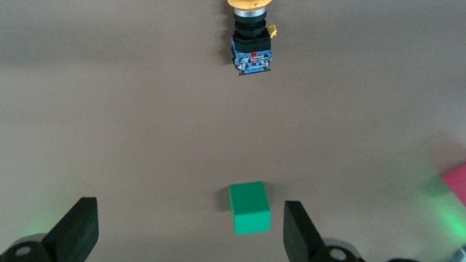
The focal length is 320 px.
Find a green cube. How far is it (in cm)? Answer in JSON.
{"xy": [249, 202], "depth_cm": 43.4}
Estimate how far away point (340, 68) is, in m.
0.35
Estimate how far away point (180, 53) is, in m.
0.32
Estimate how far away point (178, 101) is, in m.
0.36
